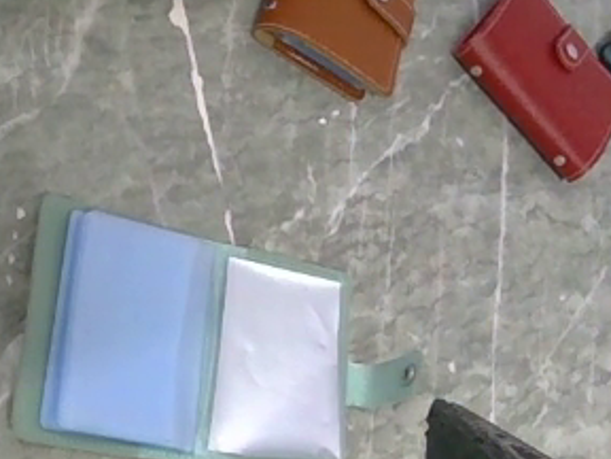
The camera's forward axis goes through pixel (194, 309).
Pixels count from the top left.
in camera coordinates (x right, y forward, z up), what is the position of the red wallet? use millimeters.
190, 526, 147
